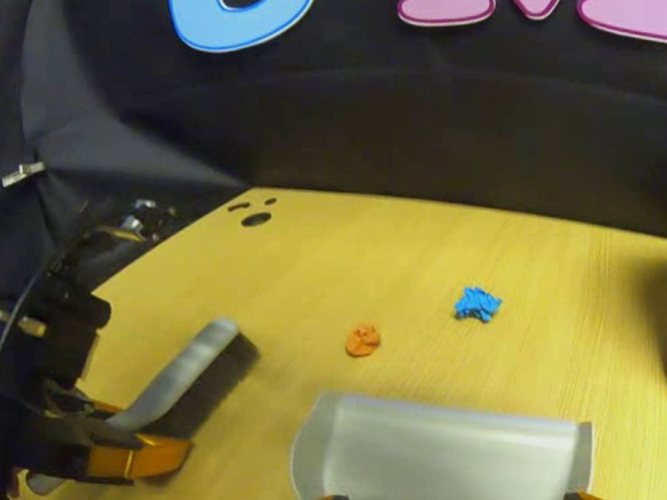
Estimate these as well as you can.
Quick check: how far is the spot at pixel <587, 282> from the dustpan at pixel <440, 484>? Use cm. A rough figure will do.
It's about 32 cm.
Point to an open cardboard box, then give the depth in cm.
I can't answer that: there isn't an open cardboard box in the photo.
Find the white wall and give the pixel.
This image doesn't seem to have a white wall in it.
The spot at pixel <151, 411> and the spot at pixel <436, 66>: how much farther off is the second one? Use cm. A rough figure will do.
18 cm behind.
